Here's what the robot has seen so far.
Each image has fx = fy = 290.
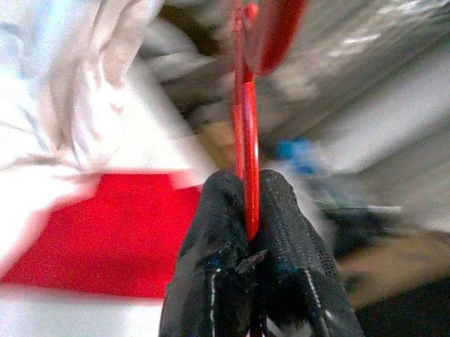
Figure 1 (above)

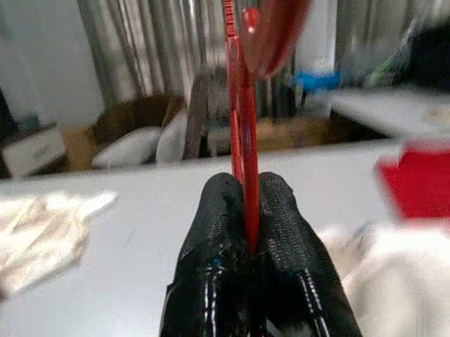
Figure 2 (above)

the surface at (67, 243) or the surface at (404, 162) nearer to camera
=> The surface at (67, 243).
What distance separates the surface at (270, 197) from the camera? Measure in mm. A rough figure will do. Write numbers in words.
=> Seventy-five millimetres.
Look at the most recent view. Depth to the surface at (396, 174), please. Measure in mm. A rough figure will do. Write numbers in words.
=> Four hundred fifty-two millimetres.
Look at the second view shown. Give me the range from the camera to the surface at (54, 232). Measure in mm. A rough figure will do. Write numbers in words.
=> Four hundred fourteen millimetres.
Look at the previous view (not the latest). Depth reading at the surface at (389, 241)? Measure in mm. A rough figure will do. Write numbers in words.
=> Eight hundred sixty-eight millimetres.
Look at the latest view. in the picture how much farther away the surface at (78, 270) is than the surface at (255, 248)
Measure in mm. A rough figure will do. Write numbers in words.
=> Two hundred ninety-six millimetres.
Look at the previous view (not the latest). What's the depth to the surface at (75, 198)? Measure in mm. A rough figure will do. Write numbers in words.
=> Three hundred thirty-two millimetres.
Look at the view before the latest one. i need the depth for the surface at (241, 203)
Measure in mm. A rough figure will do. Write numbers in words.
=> Seventy-five millimetres.
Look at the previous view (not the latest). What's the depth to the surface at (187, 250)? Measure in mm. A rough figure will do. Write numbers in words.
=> Sixty-three millimetres.
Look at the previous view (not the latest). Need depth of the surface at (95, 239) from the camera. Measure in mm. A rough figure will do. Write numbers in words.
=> Three hundred nineteen millimetres.
